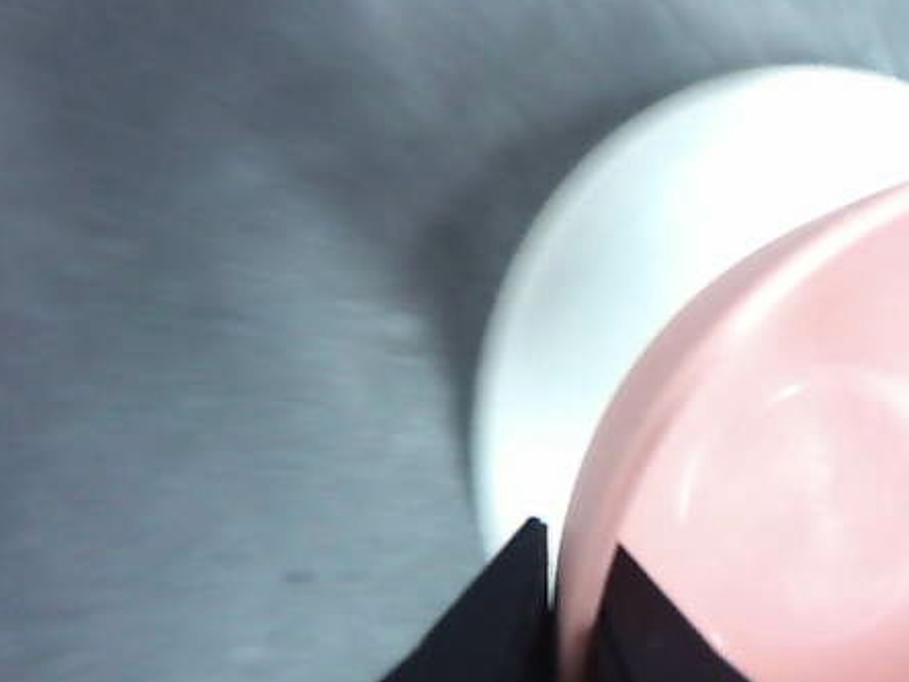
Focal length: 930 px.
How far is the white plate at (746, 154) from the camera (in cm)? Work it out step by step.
Actual span ≈ 15.8 cm
Edges: (473, 444), (878, 76)
Span in the image = √((878 − 473)² + (444 − 76)²) = 547 px
Distance = focal length × actual span / span in the image = 930 × 15.8 / 547 = 26.9 cm
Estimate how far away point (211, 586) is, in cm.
23.4
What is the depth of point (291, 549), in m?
0.240
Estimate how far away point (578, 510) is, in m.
0.106
